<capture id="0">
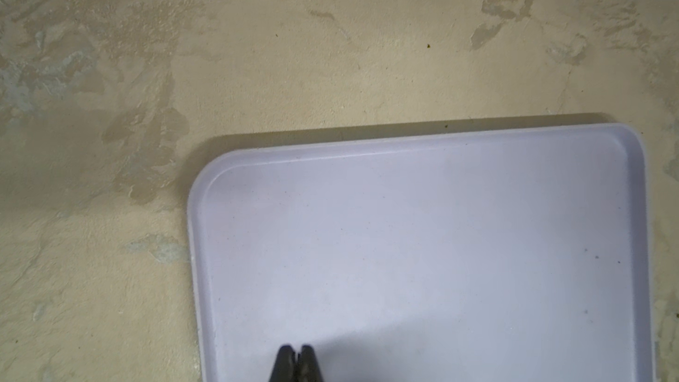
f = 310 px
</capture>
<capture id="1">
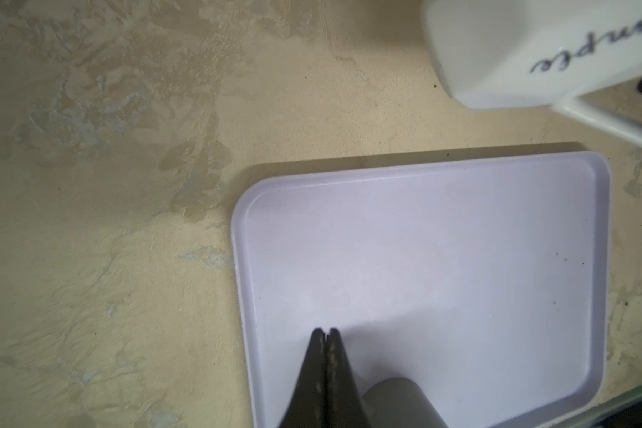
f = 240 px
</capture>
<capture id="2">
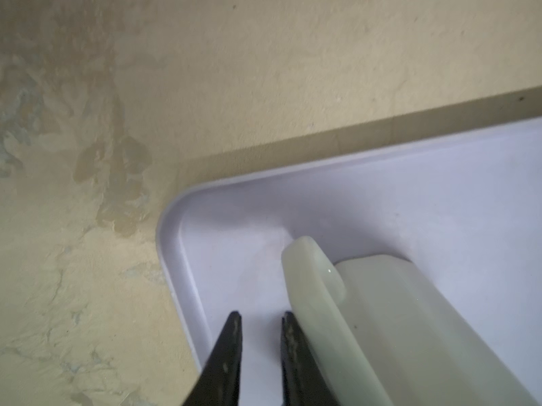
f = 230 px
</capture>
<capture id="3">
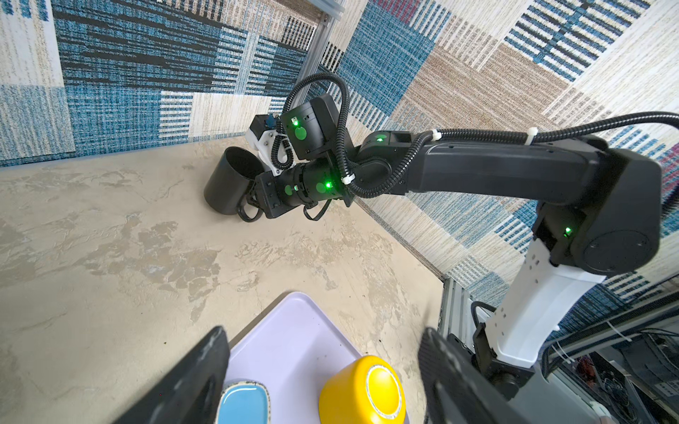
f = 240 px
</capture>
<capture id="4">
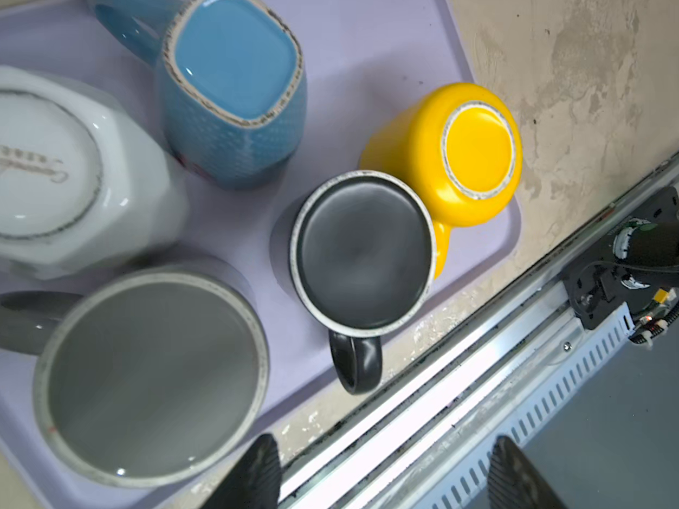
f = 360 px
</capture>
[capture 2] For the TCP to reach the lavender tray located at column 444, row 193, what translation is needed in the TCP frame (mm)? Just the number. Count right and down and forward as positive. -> [+95, -35, +47]
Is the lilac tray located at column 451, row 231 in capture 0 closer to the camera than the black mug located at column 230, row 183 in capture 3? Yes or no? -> Yes
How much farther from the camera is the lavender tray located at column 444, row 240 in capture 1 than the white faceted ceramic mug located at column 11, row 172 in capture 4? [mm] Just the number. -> 102
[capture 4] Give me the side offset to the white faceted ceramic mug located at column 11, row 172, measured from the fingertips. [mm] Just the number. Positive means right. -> -123
